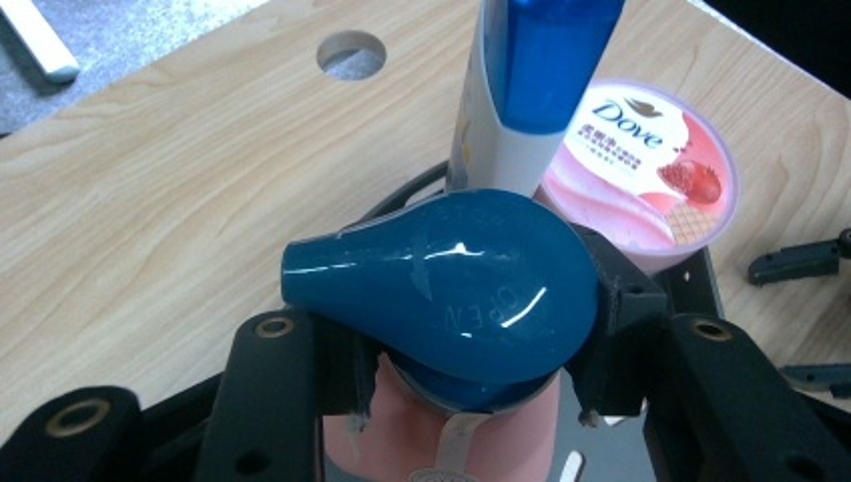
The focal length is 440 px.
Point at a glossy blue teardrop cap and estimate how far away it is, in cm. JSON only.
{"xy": [458, 278], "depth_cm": 7.6}
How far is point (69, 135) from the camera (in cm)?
27.3
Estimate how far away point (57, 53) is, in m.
1.055
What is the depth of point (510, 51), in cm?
11.2
